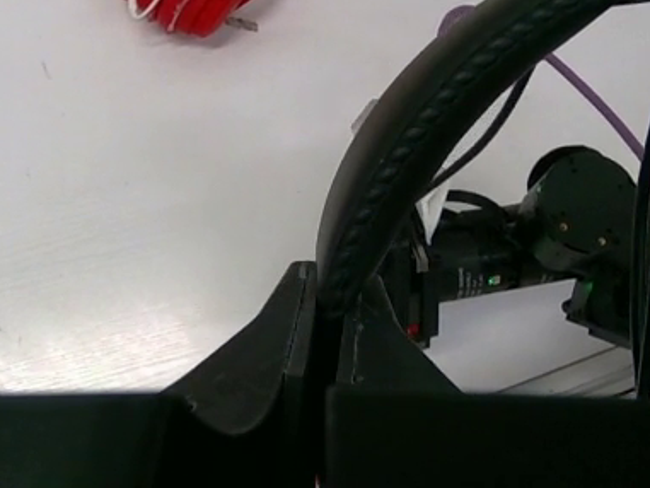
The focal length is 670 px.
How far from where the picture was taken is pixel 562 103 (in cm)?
64.4

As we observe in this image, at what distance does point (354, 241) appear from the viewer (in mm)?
110

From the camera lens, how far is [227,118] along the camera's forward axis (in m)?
0.594

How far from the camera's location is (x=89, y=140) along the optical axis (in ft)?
1.879

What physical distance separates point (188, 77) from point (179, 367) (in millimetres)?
251

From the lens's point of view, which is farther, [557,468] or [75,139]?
[75,139]

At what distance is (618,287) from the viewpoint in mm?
401

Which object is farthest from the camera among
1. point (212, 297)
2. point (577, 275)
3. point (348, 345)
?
point (212, 297)

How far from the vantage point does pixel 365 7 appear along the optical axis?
0.636 meters

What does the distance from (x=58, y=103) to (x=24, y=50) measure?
0.187 feet

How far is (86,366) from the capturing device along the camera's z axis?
0.538 meters

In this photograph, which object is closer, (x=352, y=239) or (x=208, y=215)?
(x=352, y=239)

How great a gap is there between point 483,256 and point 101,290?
1.015 feet

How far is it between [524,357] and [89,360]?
14.28 inches

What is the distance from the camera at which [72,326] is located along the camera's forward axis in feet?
1.778

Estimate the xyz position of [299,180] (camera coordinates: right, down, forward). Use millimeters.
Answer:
(-22, -57, 591)

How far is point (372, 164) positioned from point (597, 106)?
607 millimetres

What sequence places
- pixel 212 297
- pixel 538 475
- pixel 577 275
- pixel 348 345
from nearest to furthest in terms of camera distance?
1. pixel 538 475
2. pixel 348 345
3. pixel 577 275
4. pixel 212 297

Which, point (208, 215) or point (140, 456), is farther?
point (208, 215)

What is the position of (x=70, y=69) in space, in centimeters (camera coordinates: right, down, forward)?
(-21.9, -15.1, 58.3)

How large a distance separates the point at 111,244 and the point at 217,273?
0.088 metres

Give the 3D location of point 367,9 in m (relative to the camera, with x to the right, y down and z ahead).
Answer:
(0.041, -0.227, 0.636)

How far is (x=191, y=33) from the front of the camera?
1.890ft
